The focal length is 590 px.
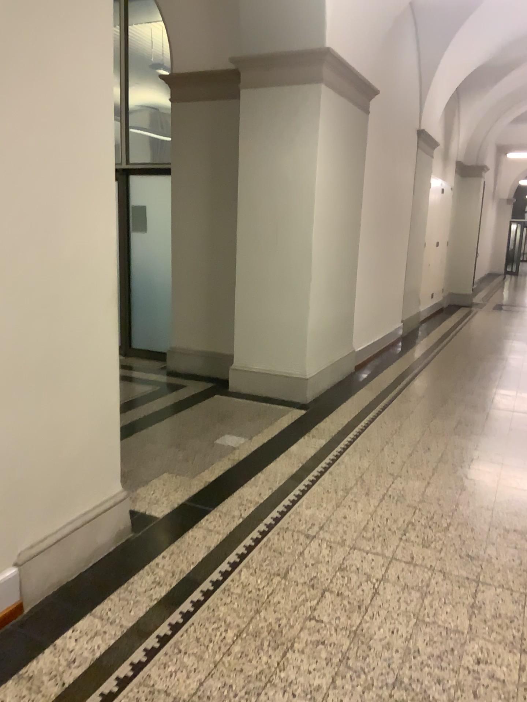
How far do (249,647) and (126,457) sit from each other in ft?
6.35

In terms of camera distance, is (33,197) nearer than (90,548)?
Yes

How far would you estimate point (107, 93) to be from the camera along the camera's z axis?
256 centimetres

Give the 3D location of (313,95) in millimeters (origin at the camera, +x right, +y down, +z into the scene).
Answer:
(429, -2102, 4980)

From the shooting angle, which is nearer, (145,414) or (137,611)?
(137,611)

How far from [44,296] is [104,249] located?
0.44 metres

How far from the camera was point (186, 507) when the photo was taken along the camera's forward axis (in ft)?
10.7

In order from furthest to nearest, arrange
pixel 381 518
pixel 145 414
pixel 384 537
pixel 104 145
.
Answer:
pixel 145 414
pixel 381 518
pixel 384 537
pixel 104 145

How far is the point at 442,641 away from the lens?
2289 millimetres

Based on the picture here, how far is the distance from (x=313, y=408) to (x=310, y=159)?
2.11 m

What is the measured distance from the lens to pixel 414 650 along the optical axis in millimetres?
2236

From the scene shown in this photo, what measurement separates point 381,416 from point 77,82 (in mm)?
3437

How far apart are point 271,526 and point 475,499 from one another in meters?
1.29

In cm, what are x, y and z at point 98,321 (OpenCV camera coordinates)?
(-75, -10, 270)

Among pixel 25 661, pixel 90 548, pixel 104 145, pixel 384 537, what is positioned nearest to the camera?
pixel 25 661

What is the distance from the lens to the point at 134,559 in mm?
2754

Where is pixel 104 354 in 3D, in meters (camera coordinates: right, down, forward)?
(-0.75, 0.05, 2.76)

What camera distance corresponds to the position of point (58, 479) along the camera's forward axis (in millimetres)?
2553

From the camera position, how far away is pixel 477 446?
14.2 ft

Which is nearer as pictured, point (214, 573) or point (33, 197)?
point (33, 197)

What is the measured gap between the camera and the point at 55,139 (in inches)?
91.2

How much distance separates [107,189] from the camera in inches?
104

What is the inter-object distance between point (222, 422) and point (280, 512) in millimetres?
1490
